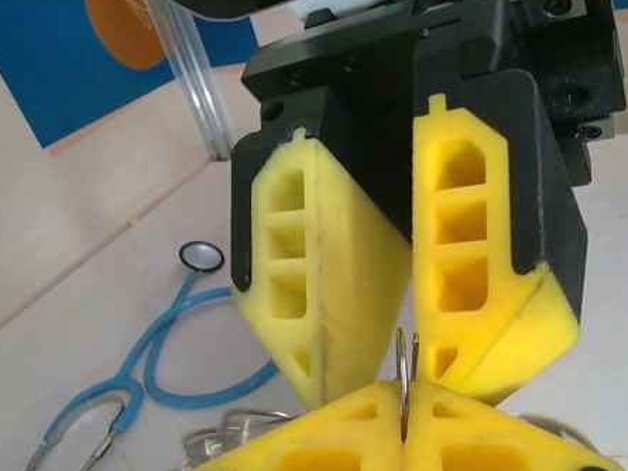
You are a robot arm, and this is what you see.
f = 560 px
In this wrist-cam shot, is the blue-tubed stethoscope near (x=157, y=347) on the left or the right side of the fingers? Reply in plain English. Relative to the gripper, the blue-tubed stethoscope near (x=157, y=347) is on the left.
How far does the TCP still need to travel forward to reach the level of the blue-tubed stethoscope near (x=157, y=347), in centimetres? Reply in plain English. Ignoring sideways offset, the blue-tubed stethoscope near (x=157, y=347) is ahead of the fingertips along the gripper's pointing direction by 30.1 centimetres.
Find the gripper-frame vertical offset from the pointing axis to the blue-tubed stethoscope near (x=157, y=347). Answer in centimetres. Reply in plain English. The TCP, moving up or down in the gripper's own frame to center on the blue-tubed stethoscope near (x=157, y=347), needs to go 24.0 centimetres down.
